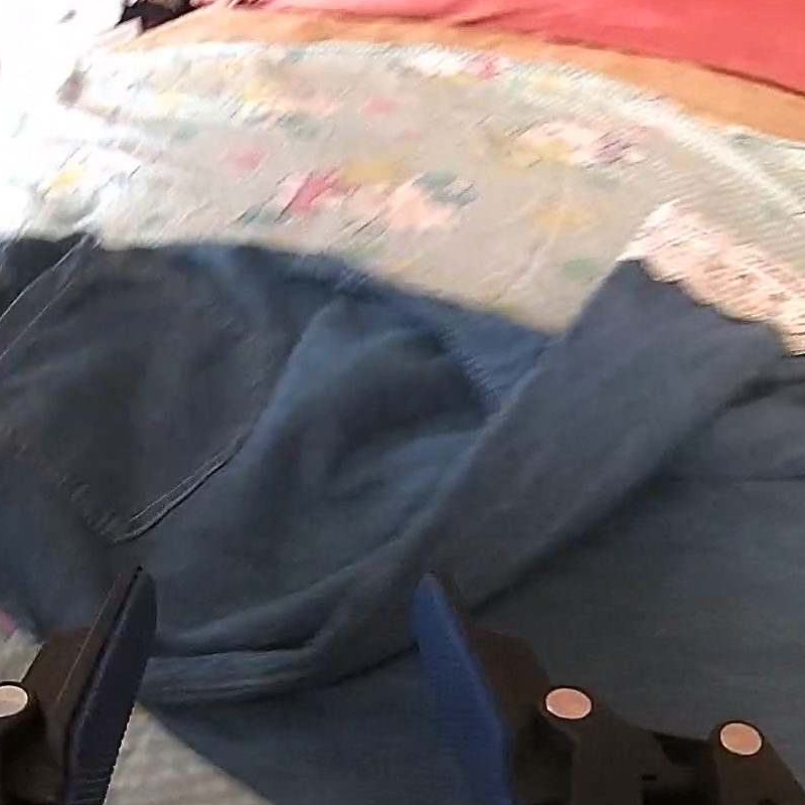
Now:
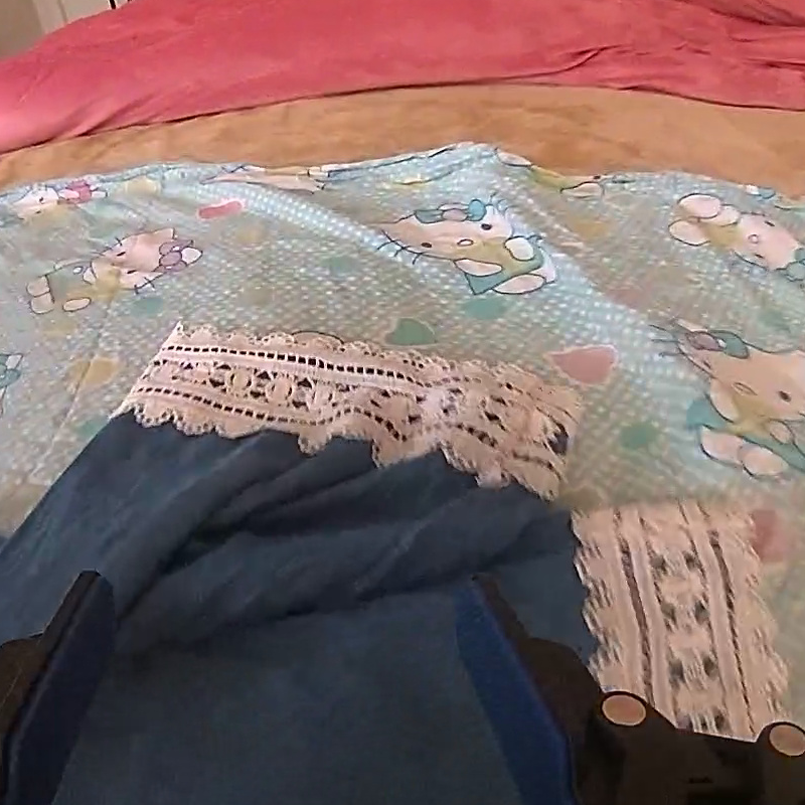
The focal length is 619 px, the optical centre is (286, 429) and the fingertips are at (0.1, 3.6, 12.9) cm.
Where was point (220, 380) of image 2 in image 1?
[709, 267]
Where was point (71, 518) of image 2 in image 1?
[641, 330]
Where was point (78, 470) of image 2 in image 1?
[621, 293]
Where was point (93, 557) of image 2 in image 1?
[681, 370]
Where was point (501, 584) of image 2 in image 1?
out of view
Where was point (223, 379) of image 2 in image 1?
[712, 267]
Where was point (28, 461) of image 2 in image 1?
[509, 274]
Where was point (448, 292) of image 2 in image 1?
out of view
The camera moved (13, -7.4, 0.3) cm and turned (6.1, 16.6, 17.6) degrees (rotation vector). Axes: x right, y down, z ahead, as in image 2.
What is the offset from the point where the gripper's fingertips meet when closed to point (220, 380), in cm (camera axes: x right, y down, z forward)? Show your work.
In image 1: (709, 267)
Lens distortion: too large to triangulate
Depth by eye ≈ 28.2 cm
Right of the camera = (x - centre x) * depth / focal length = (220 - 286) * 28.2 / 619 = -3.0 cm
Down from the camera = (y - centre y) * depth / focal length = (380 - 429) * 28.2 / 619 = -2.2 cm
From the fingertips = (right, down, depth) - fingertips = (-3.0, -2.2, 28.2) - (0.1, 3.6, 12.9) = (-3.1, -5.8, 15.3) cm
If I closed now, would that point be between the fingertips? no
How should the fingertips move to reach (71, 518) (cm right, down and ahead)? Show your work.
In image 1: (641, 330)
Lens distortion: too large to triangulate
Depth by eye ≈ 22.3 cm
Right of the camera ≈ -8.1 cm
Down from the camera ≈ 3.4 cm
From the fingertips = (right, down, depth) - fingertips = (-8.1, 3.4, 22.3) - (0.1, 3.6, 12.9) = (-8.2, -0.2, 9.4) cm
If I closed now, would that point be between the fingertips? no
